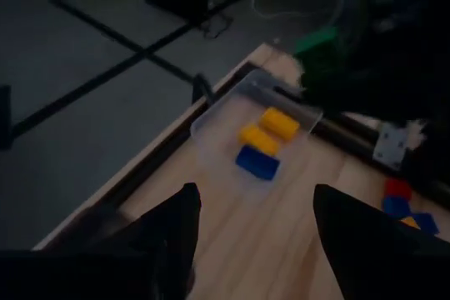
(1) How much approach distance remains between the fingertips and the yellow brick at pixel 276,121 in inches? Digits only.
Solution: 14.4
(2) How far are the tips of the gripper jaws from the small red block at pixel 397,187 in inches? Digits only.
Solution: 16.6
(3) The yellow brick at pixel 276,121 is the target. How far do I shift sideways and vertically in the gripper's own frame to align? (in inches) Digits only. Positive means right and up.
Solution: (+2.3, -2.1)
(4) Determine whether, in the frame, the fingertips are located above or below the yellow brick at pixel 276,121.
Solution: below
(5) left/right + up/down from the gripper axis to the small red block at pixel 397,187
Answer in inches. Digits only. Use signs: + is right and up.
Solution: (+10.1, -5.9)
